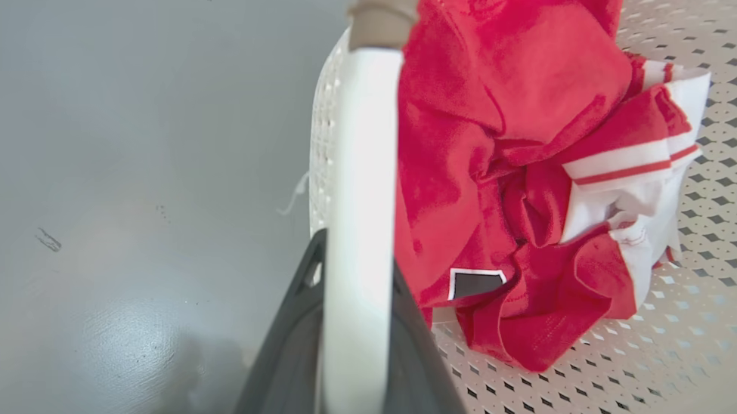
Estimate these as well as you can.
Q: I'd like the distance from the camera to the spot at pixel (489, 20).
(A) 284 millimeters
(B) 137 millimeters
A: (B) 137 millimeters
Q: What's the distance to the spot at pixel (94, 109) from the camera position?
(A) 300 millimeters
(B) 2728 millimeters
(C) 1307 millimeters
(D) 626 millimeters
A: (A) 300 millimeters
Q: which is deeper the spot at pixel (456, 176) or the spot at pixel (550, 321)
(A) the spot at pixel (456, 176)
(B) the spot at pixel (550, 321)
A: (B) the spot at pixel (550, 321)
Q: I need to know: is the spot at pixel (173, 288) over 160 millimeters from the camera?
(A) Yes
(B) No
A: (A) Yes
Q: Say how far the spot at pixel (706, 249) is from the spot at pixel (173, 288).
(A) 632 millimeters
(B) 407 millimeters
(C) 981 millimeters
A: (B) 407 millimeters
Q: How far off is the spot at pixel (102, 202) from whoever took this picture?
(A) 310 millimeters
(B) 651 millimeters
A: (A) 310 millimeters
